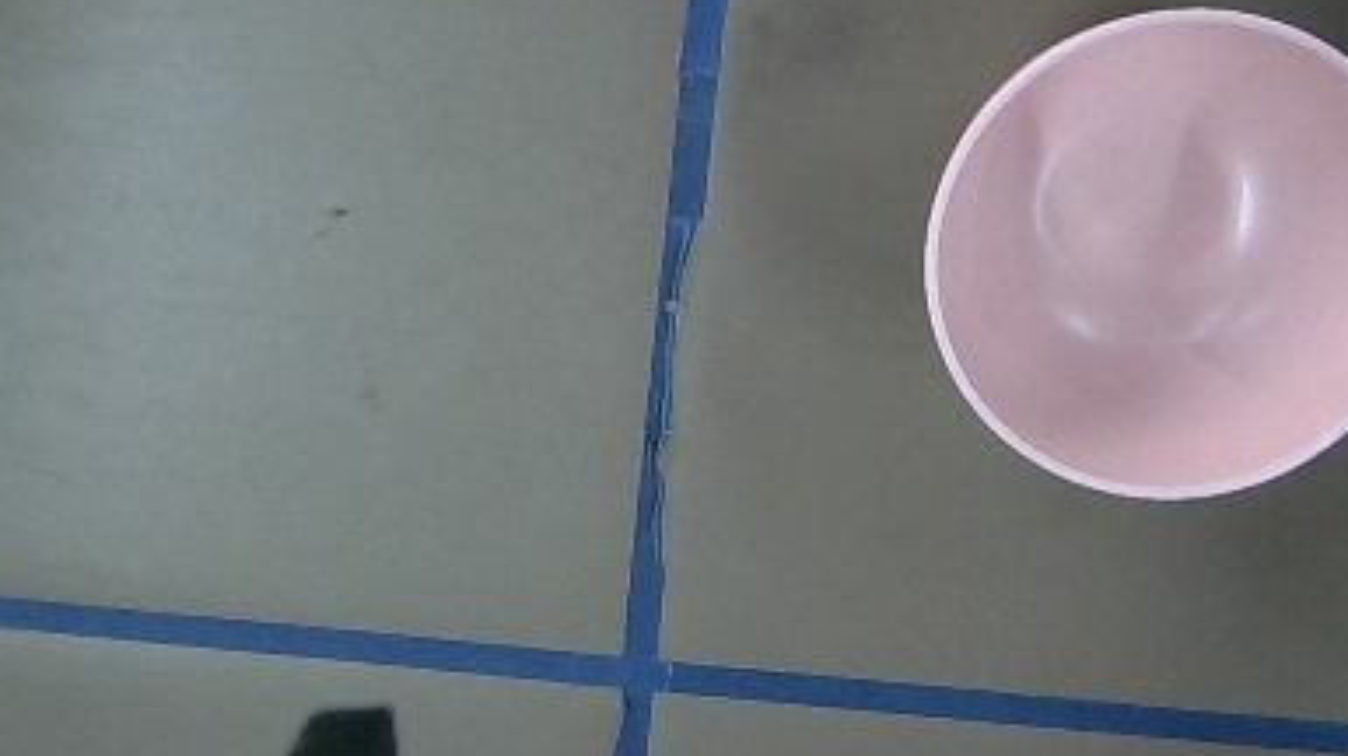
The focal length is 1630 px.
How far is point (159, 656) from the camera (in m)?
0.466
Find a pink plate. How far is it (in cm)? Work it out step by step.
Position in the image: (1181, 225)
Opposite edges: (1181, 12), (1181, 495)
Span in the image = 495 - 12 = 483 px
True span ~ 12.0 cm
Distance = focal length * true span / span in the image = 1630 * 12.0 / 483 = 40.5 cm
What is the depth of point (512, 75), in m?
0.426
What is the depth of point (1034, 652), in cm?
46.3
